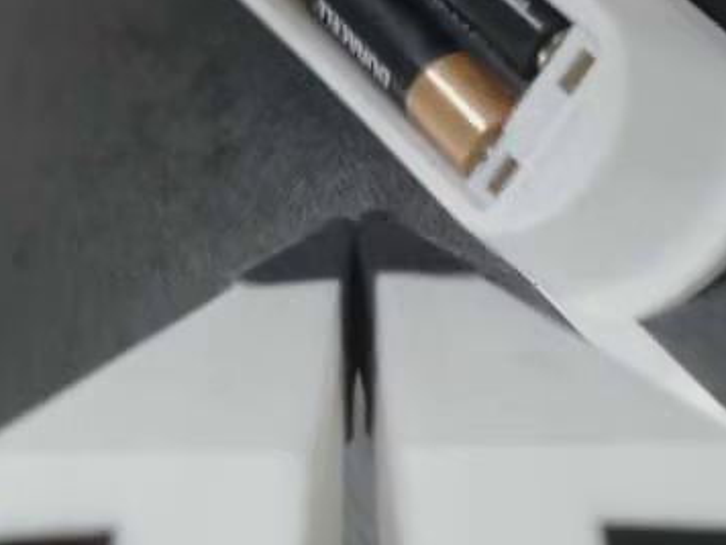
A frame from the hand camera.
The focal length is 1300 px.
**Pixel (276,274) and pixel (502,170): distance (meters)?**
~0.101 m

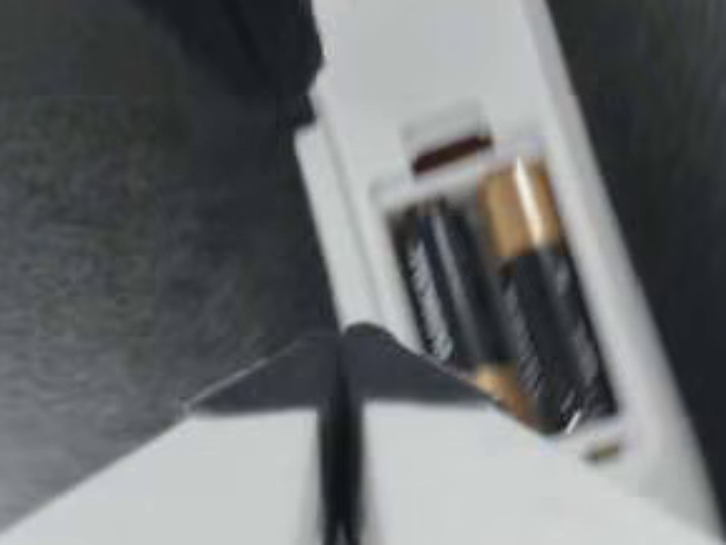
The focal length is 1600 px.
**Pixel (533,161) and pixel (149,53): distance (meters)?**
~0.101 m

